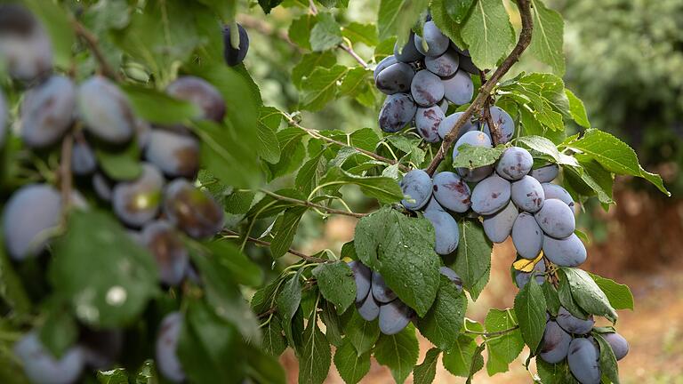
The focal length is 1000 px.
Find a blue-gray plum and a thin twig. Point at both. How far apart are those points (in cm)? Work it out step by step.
Blue-gray plum: pixel (47, 112), depth ≈ 56.2 cm
Thin twig: pixel (343, 144), depth ≈ 100.3 cm
Gap in the image plane ≈ 16.7 cm
Depth gap = 100.3 - 56.2 = 44.1 cm
Total distance = √(gap in the image plane² + depth gap²) = √(16.7² + 44.1²) = 47.2 cm
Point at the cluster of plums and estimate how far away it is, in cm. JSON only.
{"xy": [424, 84], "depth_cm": 93.9}
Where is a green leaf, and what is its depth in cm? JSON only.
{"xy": [102, 270], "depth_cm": 54.2}
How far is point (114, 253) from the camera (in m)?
0.55
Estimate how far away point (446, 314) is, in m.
0.89
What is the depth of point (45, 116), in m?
0.56
